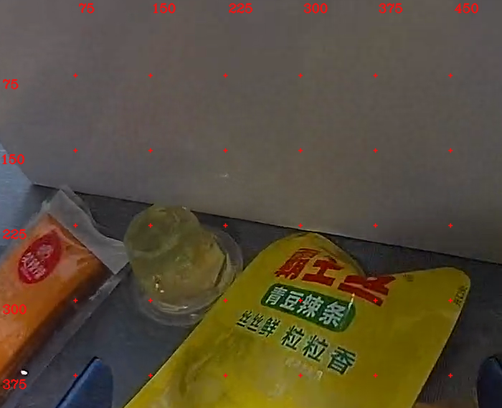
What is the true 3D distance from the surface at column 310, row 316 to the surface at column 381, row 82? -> approximately 66 mm
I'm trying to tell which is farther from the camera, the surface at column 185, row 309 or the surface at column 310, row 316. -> the surface at column 185, row 309
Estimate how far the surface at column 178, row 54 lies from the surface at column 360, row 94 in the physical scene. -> approximately 55 mm
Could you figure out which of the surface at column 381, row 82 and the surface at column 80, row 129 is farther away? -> the surface at column 80, row 129
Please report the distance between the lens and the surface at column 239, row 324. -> approximately 142 mm
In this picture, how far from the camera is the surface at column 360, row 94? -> approximately 112 mm
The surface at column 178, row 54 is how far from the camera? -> approximately 126 mm
